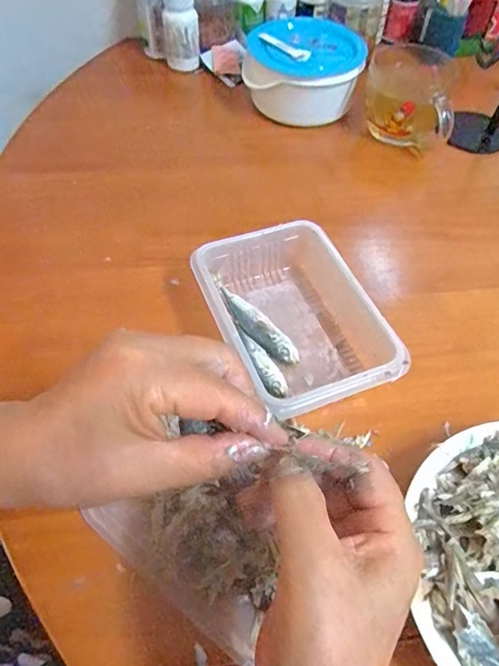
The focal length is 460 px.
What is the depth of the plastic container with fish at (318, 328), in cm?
39.9
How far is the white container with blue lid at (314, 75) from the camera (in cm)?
62.1
